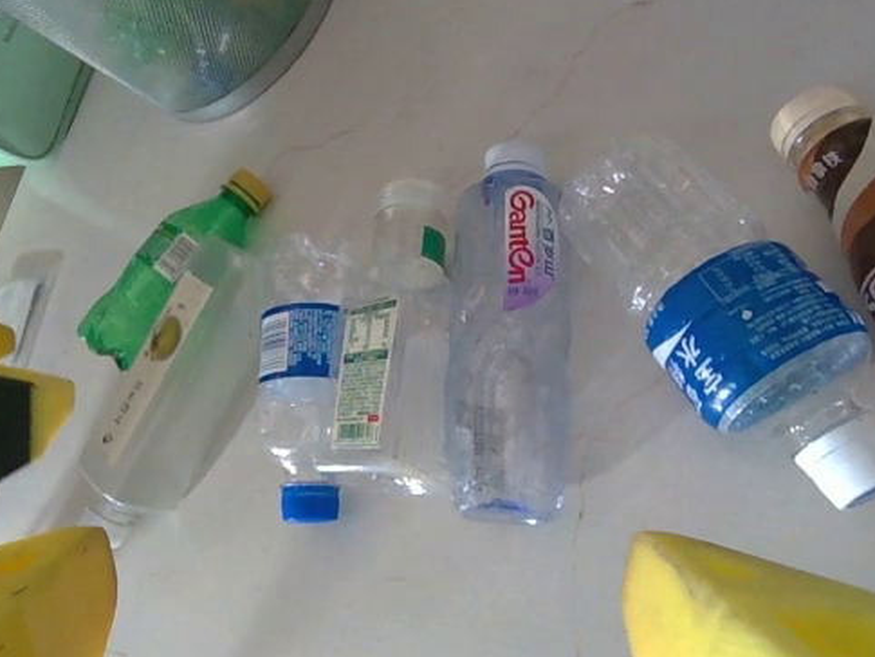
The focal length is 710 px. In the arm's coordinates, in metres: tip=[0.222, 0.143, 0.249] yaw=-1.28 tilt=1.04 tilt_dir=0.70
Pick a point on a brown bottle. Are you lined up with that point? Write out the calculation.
Brown bottle: at (870, 221)
Spot straight below the gripper: (708, 620)
Error right in the image ≈ 0.085 m
Error up in the image ≈ 0.128 m
Image right, in the arm's axes = (cos(yaw), sin(yaw)) = (cos(-1.28), sin(-1.28)) = (0.287, -0.958)
Image up, in the arm's axes = (-sin(yaw), cos(yaw)) = (0.958, 0.287)
Move = error right × image right + error up × image up = 0.085 × (0.287, -0.958) + 0.128 × (0.958, 0.287) = (0.147, -0.045) m
New position = tip + move = (0.222, 0.143) + (0.147, -0.045) = (0.369, 0.098) m
Length of the move = √(0.147² + (-0.045)²) = 0.154 m
Lined up (within 0.02 m)? 0.154 ≥ 0.02, so no
